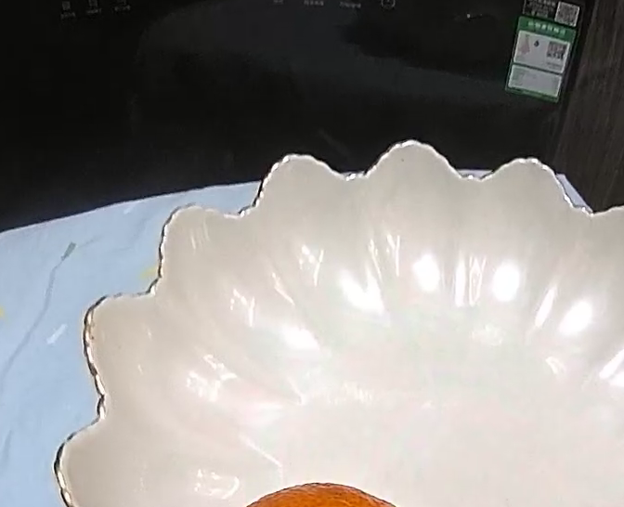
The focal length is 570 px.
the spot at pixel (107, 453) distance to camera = 16.2 centimetres
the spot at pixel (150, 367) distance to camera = 20.1 centimetres
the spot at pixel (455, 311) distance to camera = 27.4 centimetres
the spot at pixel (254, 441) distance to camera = 21.7 centimetres
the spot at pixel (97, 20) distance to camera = 45.1 centimetres
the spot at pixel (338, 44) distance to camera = 43.6 centimetres
